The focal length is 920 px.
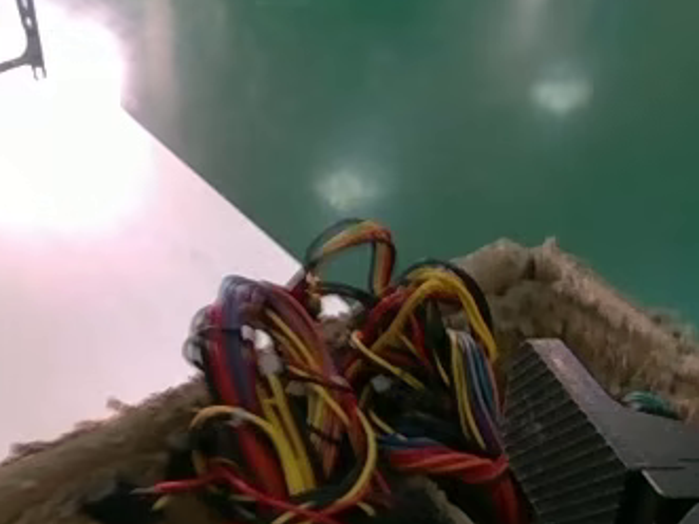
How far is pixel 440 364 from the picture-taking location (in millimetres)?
322

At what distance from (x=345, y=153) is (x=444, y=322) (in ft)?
6.280

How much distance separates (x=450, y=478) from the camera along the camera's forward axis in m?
0.311

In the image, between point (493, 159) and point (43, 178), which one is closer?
point (43, 178)

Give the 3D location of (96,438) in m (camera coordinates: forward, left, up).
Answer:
(0.279, 0.079, -0.055)

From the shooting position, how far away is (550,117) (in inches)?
92.37

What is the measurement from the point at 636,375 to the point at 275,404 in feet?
0.444

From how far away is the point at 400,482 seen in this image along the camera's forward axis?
310 mm

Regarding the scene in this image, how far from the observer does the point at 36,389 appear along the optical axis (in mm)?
660

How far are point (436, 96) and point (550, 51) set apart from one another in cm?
37.3

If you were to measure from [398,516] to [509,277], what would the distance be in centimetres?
10.5

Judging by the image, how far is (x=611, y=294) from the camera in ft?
1.169

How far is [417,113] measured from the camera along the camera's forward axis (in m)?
2.351

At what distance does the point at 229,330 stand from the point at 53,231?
58.0cm

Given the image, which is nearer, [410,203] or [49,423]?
[49,423]

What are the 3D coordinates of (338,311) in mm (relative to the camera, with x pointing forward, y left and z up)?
(333, 5, -18)

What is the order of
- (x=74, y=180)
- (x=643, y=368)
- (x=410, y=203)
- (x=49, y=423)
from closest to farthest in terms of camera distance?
(x=643, y=368), (x=49, y=423), (x=74, y=180), (x=410, y=203)

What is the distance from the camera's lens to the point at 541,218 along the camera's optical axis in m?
2.029

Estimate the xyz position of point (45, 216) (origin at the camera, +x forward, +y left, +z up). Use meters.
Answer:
(0.821, 0.280, 0.043)

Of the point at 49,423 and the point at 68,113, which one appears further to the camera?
the point at 68,113

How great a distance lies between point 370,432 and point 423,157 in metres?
1.927

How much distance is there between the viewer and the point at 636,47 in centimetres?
262.2

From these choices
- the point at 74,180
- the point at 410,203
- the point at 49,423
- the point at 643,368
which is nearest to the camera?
the point at 643,368
